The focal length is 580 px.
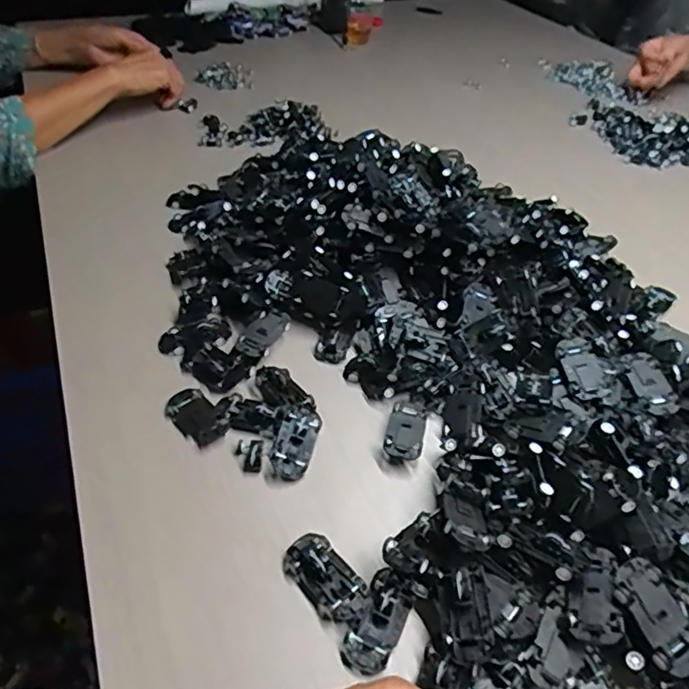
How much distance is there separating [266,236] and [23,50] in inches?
34.76

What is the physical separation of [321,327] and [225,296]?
0.349ft

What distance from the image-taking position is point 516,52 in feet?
3.89

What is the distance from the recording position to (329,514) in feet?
1.40

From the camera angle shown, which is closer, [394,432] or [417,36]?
[394,432]

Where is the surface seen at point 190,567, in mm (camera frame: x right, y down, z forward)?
(-105, 153, 400)

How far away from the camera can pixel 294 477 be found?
1.475 feet

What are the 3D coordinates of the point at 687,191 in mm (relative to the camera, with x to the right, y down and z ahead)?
(480, -214, 816)

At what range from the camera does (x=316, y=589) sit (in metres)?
0.38

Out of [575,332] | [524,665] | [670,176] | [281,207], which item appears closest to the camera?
[524,665]

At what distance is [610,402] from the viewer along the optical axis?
0.48m

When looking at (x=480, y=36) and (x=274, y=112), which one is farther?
(x=480, y=36)

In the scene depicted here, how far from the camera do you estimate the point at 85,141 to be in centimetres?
90.7

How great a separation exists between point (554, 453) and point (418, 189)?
0.29 m

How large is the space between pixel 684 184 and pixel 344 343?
599 mm

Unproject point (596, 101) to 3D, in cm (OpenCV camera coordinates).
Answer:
(44.2, -42.5, 102.1)

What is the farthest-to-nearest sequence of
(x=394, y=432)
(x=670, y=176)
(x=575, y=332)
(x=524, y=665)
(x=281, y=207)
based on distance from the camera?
(x=670, y=176), (x=281, y=207), (x=575, y=332), (x=394, y=432), (x=524, y=665)

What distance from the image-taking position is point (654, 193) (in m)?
0.81

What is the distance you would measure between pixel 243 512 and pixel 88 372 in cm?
20.6

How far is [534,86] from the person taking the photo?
1.08 meters

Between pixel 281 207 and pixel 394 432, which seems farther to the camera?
pixel 281 207

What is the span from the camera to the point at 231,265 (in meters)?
0.60

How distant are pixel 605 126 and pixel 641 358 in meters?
0.59
